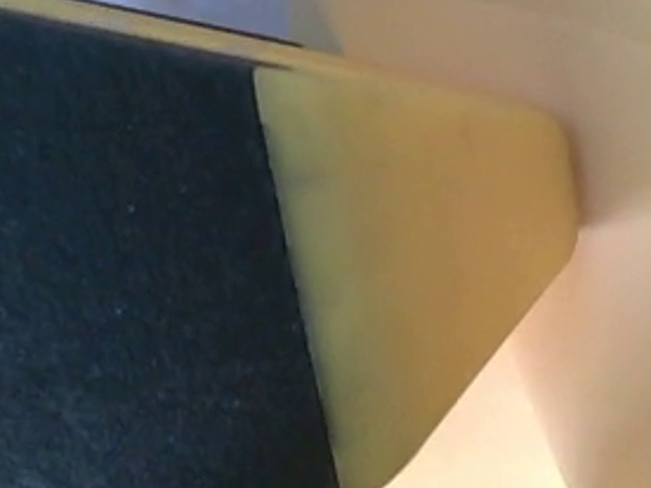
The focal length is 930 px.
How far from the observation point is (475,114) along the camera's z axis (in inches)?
3.26

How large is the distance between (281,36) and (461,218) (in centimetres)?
5.7

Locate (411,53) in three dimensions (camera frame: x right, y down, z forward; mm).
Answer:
(10, -23, 109)

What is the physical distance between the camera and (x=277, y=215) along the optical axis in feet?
0.223

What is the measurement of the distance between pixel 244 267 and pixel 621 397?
0.052 meters

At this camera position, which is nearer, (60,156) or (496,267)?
(60,156)

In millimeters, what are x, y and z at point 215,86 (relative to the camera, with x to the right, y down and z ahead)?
(-7, -11, 66)

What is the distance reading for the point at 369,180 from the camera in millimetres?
73

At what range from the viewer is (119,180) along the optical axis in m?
0.065

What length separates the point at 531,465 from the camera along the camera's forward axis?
114 millimetres

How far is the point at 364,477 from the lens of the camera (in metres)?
0.073

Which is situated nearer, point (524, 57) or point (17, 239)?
point (17, 239)

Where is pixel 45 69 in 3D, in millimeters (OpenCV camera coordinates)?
(-18, -11, 63)

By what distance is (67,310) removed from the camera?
6.5cm

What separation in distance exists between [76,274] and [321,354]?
1.8cm

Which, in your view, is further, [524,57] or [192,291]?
[524,57]

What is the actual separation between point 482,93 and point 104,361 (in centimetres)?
5.5

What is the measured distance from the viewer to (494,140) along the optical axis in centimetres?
8.4

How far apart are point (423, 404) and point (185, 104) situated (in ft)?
0.101

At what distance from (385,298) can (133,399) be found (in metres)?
0.020

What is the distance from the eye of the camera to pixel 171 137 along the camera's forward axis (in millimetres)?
65
